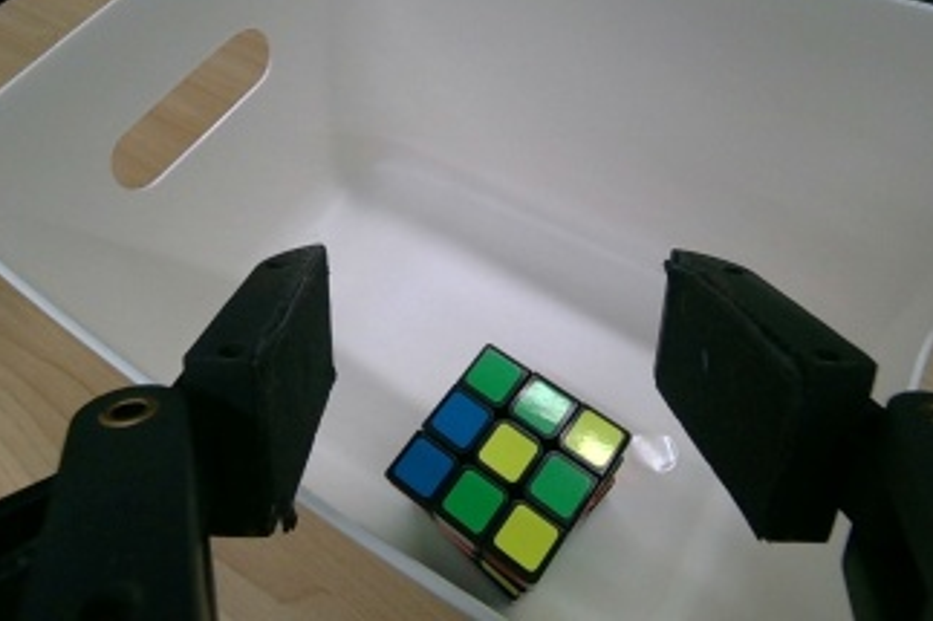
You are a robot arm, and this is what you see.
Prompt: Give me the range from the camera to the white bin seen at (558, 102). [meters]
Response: Roughly 0.251 meters.

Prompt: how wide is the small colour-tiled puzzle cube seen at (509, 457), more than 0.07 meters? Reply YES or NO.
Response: NO.

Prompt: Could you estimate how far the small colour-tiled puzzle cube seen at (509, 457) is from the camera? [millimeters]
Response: Roughly 196 millimeters.

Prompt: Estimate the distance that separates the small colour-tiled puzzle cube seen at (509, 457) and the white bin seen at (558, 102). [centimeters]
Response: Roughly 14.0 centimeters.

